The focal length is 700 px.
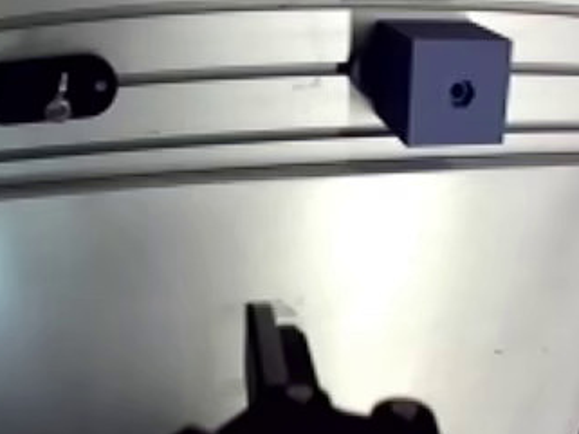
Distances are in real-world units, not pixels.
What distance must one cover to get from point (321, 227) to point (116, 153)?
0.168 m

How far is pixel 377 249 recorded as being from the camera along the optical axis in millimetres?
563

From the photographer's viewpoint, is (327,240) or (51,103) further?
(327,240)

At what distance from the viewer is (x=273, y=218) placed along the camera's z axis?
533 mm

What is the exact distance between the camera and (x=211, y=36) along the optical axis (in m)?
0.474

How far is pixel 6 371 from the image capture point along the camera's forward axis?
1.810ft

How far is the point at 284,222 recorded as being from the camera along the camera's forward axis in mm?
536

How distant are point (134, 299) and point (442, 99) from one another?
285 mm

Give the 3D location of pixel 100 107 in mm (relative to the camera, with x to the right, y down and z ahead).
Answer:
(-132, -78, 469)

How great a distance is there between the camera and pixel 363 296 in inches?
22.83

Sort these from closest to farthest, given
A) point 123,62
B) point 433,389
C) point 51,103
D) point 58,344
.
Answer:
point 51,103, point 123,62, point 58,344, point 433,389

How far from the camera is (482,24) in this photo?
504 mm

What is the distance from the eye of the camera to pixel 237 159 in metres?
0.520

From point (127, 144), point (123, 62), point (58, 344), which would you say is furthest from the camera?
point (58, 344)

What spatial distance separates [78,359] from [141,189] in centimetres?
16.7

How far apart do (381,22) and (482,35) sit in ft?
0.244

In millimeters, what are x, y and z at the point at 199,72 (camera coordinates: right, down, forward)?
(-64, -104, 490)

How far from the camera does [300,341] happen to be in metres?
0.153

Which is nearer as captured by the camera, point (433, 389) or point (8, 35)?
point (8, 35)

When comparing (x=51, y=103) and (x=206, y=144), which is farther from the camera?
(x=206, y=144)

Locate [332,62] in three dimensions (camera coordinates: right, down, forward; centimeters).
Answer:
(3.3, -11.5, 50.5)

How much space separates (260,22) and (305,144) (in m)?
0.101

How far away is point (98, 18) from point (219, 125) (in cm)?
11.8
